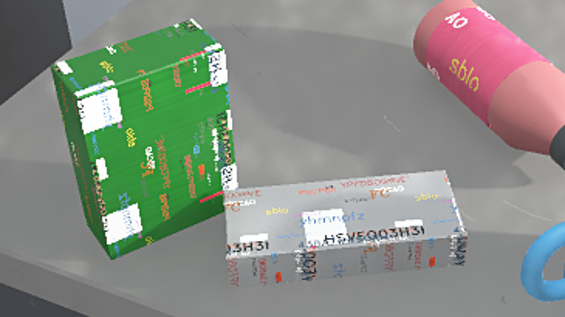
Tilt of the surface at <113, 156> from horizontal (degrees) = 90
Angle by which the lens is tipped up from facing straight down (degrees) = 51
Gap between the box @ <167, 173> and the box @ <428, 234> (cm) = 0.6
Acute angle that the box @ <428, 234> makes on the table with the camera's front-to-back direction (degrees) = 87
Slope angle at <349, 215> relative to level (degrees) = 0
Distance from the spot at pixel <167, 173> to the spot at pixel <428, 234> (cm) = 13.6
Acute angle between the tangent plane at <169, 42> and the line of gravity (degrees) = 90
